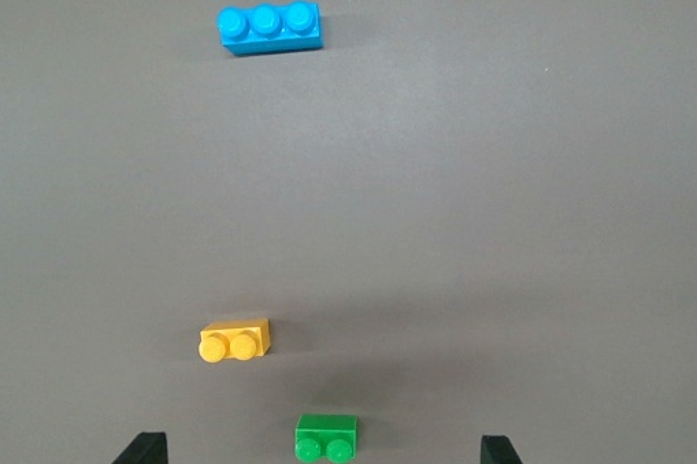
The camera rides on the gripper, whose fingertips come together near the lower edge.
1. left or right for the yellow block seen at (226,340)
Left.
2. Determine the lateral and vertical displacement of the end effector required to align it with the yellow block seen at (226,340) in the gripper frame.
12.4 cm left, then 6.3 cm down.
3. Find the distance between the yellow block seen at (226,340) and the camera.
53.1 cm.
